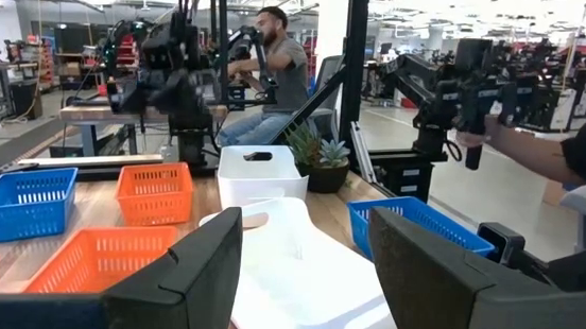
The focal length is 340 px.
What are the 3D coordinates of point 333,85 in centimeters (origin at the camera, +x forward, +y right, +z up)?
(75.8, 8.9, 17.3)

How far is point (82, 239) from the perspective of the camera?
38.1 cm

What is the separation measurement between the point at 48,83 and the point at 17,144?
30.81 inches

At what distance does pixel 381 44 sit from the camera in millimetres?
3879

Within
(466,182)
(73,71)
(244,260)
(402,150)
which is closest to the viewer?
(244,260)

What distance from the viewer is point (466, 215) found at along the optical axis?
7.706ft

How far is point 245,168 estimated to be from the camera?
65.8cm

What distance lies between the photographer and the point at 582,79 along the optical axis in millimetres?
3683

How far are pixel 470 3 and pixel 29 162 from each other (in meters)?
4.209

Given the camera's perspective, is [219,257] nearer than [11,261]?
Yes

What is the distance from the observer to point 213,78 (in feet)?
1.889

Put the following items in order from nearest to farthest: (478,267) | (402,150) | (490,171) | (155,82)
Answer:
(478,267) < (155,82) < (402,150) < (490,171)

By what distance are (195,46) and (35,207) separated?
1.097ft

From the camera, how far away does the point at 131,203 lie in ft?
1.640

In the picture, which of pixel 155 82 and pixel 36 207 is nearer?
pixel 36 207

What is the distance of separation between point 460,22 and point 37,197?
165.78 inches

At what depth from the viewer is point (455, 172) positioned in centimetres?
319.4

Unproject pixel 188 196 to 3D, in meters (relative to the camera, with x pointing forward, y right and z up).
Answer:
(0.526, -0.162, -0.050)

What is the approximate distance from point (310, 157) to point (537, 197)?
2.762 metres

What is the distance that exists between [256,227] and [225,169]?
0.751 ft

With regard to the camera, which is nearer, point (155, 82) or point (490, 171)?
point (155, 82)

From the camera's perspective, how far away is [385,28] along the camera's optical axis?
3.822 meters

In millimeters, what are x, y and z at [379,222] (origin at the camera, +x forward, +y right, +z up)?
(98, 24, -16)
